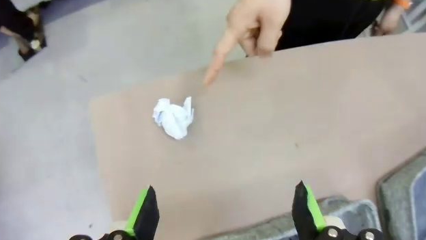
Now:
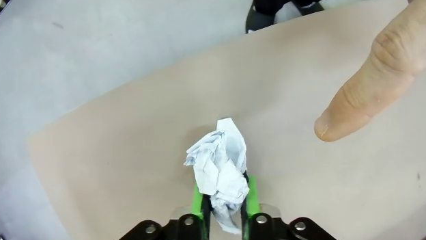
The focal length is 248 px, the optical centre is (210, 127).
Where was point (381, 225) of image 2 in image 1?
[271, 171]
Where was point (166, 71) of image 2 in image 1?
[163, 80]
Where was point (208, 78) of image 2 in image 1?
[178, 84]
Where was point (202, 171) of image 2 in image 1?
[169, 105]
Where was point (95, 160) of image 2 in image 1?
[125, 111]
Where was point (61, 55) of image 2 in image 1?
[82, 104]
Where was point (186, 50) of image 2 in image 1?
hidden
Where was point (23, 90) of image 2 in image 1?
[43, 125]
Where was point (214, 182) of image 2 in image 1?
[172, 108]
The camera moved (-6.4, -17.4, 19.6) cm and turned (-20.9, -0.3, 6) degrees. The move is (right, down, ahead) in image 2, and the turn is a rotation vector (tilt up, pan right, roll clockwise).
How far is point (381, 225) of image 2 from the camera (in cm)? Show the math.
In image 1: (271, 171)
Lens distortion: too large to triangulate
Estimated depth ~ 18.2 cm
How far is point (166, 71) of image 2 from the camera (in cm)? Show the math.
In image 1: (163, 80)
Lens distortion: small
Corrected for the turn = (163, 80) rotated by (20.9, 0.3, -6) degrees = (147, -19)
Parallax in y = -19 - 71 = -90 px
Pixels from centre = -19 - 127 = -146 px
Depth = (focal length * move down - pixels from centre * move ahead) / parallax = (248 * (-17.4) - (-146) * 19.6) / (-90) = (-4315.2 - (-2861.6)) / (-90) = -1453.6 / (-90) = 16.2 cm
